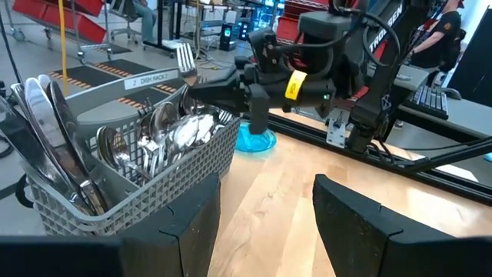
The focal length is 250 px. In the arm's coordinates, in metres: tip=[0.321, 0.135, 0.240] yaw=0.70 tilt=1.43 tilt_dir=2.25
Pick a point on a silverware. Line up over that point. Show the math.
Silverware: at (174, 138)
Spot straight below the gripper: below the picture
Offset right in the picture ≈ -0.094 m
Offset up in the picture ≈ 0.210 m
Picture right, in the arm's axes = (cos(yaw), sin(yaw)) = (cos(0.70), sin(0.70)) = (0.765, 0.644)
Picture up, in the arm's axes = (-sin(yaw), cos(yaw)) = (-0.644, 0.765)
Move = offset right × picture right + offset up × picture up = -0.094 × (0.765, 0.644) + 0.210 × (-0.644, 0.765) = (-0.207, 0.100) m
Target = tip + move = (0.321, 0.135) + (-0.207, 0.100) = (0.114, 0.235) m
Length of the move = √((-0.207)² + 0.100²) = 0.230 m
Lined up before moving (within 0.02 m)? 0.230 ≥ 0.02, so no
